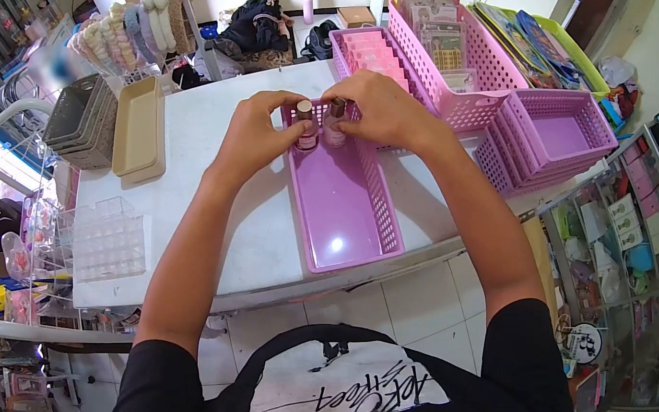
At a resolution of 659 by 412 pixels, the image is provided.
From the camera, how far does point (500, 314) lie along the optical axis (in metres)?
0.307

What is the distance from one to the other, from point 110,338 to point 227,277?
1.955ft

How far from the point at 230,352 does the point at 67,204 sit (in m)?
1.109

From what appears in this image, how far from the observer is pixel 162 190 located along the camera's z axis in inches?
16.74

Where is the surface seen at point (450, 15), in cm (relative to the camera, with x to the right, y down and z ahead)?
(23.9, -34.6, 43.5)

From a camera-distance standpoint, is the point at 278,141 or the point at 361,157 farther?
the point at 361,157

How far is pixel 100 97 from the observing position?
367 mm

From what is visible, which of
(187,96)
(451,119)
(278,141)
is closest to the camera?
(278,141)

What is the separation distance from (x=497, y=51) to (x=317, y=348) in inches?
22.79

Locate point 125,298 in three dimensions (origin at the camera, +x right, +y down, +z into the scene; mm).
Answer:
(-305, 151, 358)

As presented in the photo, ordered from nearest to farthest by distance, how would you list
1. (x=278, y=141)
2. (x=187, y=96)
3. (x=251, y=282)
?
(x=278, y=141) → (x=251, y=282) → (x=187, y=96)

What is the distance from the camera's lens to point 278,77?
1.696 ft

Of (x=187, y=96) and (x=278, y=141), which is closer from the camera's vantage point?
(x=278, y=141)

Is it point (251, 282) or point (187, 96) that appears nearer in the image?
point (251, 282)

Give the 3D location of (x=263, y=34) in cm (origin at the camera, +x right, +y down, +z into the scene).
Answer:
(-46.2, -126.2, 187.2)

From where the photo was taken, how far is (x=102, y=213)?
33.6cm

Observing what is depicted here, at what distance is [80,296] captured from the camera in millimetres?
347

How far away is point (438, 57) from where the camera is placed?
0.452 metres

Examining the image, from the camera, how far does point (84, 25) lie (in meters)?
0.409

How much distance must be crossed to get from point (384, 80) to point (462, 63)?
0.835 feet

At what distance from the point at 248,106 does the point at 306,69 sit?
24.8 cm

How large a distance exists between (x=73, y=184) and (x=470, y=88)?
34.31 inches

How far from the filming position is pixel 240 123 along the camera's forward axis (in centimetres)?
33.5
